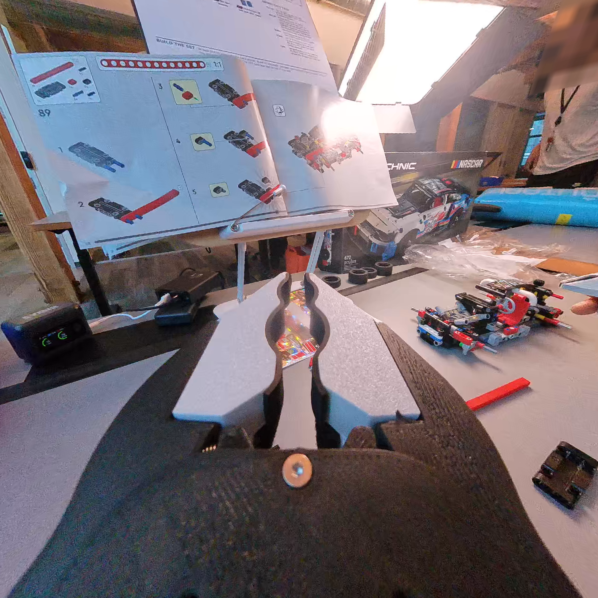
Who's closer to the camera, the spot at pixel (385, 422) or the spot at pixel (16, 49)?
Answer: The spot at pixel (385, 422).
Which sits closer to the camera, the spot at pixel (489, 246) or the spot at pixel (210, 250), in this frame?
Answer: The spot at pixel (489, 246).
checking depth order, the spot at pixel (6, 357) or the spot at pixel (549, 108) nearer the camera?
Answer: The spot at pixel (6, 357).
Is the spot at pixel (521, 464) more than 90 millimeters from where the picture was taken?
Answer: Yes.
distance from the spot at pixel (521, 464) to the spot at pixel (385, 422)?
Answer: ~240 millimeters.
